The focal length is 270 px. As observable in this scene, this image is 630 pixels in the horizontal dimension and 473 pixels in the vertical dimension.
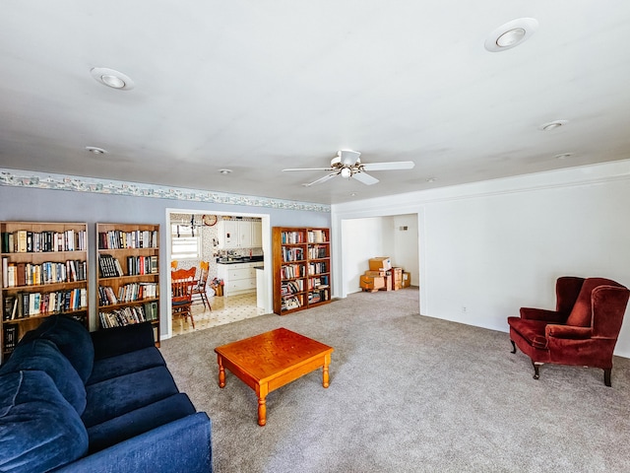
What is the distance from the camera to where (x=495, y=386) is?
2.67 m

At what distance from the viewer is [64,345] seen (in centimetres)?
204

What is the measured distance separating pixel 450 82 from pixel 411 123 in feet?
1.71

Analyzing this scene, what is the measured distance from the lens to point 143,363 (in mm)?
2395

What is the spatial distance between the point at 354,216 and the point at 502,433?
462cm

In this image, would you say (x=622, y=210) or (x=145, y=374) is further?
(x=622, y=210)

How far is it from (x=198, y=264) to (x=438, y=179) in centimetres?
584

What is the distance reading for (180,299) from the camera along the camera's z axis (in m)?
4.57

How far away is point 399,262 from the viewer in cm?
818

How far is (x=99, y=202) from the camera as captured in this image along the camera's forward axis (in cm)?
366

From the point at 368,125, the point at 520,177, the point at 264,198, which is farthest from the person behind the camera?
the point at 264,198

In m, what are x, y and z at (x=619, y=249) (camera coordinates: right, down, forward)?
(3.68, 0.16, 3.28)

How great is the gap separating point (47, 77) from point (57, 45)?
344 millimetres

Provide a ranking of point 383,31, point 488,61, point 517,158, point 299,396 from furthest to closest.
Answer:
1. point 517,158
2. point 299,396
3. point 488,61
4. point 383,31

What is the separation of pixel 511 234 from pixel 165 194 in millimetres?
5271

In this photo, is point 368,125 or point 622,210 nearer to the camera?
point 368,125

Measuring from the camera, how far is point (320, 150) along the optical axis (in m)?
2.59

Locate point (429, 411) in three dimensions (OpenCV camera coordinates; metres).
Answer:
(0.98, 1.49, 2.32)

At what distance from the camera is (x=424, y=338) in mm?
3941

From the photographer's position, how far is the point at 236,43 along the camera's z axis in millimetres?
1207

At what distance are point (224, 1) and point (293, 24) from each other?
0.27 metres

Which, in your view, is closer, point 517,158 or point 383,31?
point 383,31

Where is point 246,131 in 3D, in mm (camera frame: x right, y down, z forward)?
(-543, -831, 2154)
